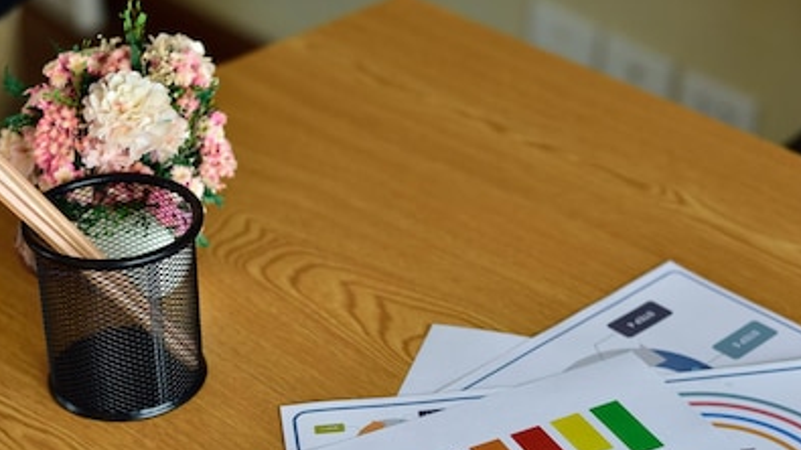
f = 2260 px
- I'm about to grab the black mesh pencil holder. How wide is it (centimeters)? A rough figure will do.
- About 7 cm
